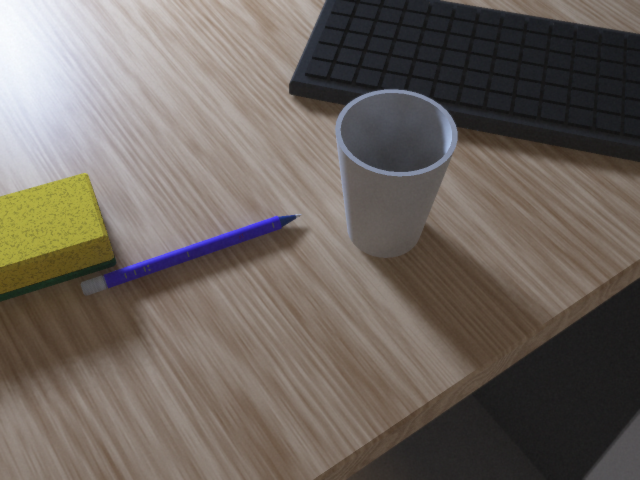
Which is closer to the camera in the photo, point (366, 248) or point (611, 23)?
point (366, 248)

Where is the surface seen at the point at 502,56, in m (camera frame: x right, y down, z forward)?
(0.137, -0.137, 0.566)

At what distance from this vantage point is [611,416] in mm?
1017

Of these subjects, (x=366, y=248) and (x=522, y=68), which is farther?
(x=522, y=68)

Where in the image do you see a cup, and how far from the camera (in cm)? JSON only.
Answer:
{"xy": [393, 146], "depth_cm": 46.4}

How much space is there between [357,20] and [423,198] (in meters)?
0.224

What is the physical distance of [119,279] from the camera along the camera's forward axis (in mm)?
453

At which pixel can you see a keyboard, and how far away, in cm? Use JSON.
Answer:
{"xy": [483, 69], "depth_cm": 55.7}

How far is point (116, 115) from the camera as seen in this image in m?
0.547

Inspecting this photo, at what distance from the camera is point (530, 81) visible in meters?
0.552

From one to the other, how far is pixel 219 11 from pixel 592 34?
0.975 feet

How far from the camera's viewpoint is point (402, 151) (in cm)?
46.5

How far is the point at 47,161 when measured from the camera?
1.703 feet

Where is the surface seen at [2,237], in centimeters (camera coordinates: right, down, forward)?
(-18.6, -0.1, 44.3)

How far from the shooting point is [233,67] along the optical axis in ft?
1.904

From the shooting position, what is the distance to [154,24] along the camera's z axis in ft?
2.005

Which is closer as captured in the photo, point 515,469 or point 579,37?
point 579,37

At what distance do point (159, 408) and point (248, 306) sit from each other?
79 millimetres

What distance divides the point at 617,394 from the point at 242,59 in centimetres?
68.9
